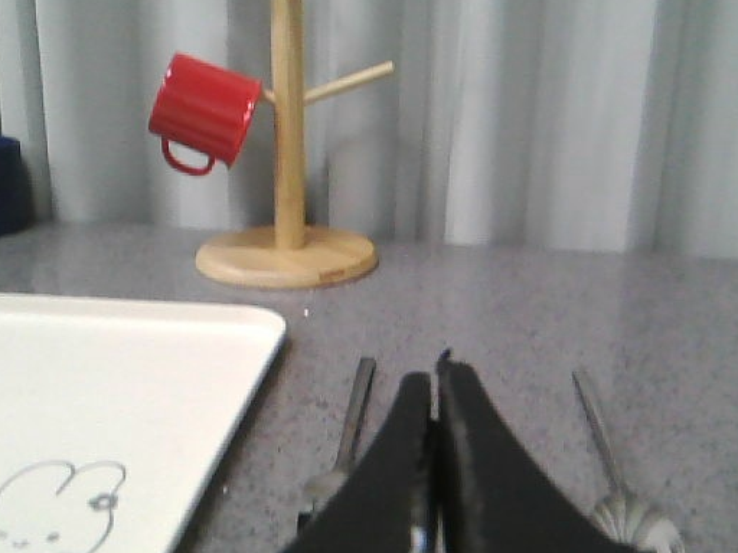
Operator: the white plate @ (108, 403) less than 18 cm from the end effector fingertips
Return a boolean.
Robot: false
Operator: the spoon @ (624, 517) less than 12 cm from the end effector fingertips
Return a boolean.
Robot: false
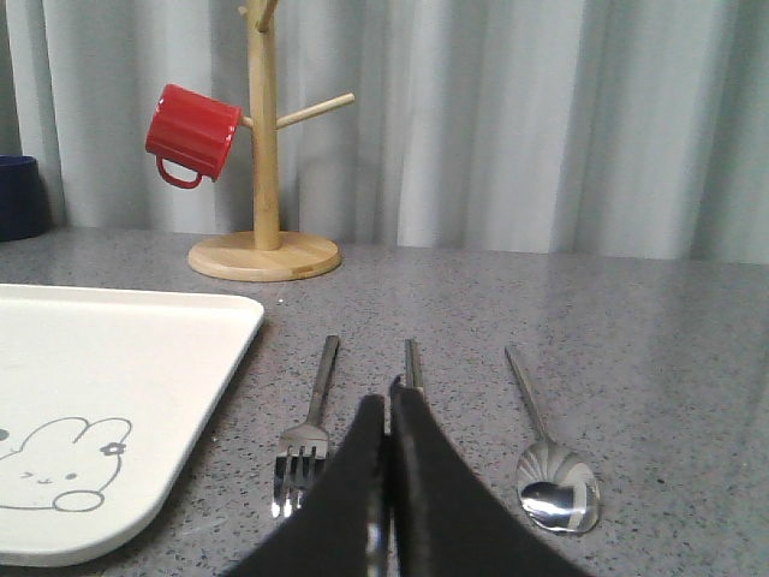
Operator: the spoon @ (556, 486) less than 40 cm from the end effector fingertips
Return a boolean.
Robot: true
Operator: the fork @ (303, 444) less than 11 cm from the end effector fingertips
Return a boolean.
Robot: false
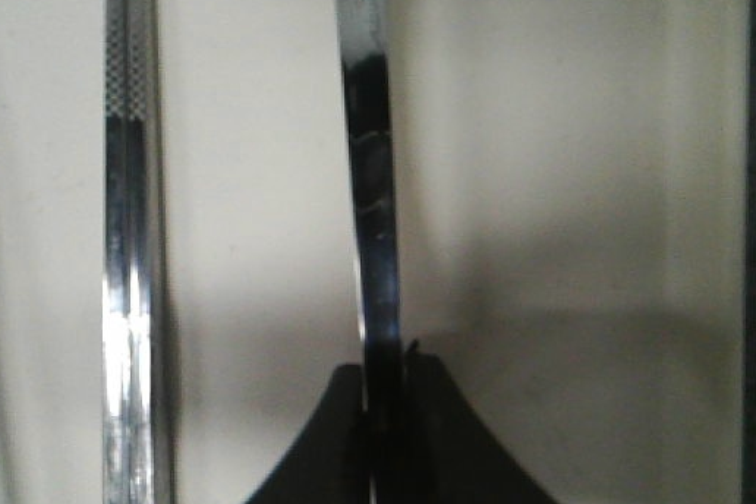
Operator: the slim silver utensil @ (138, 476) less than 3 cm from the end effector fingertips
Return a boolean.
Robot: false
